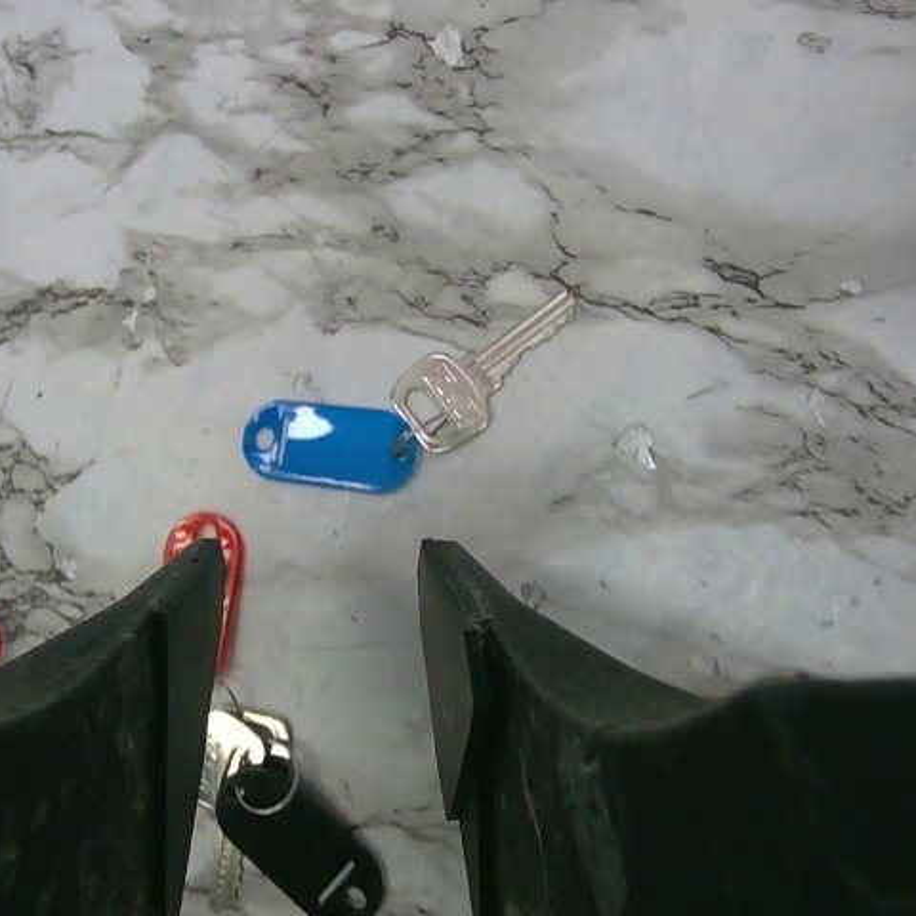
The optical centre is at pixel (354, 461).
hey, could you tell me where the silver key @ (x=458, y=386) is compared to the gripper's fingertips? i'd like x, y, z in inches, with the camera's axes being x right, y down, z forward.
1.3, -1.5, 1.8
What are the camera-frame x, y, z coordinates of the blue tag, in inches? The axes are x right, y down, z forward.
-0.2, -0.1, 7.9
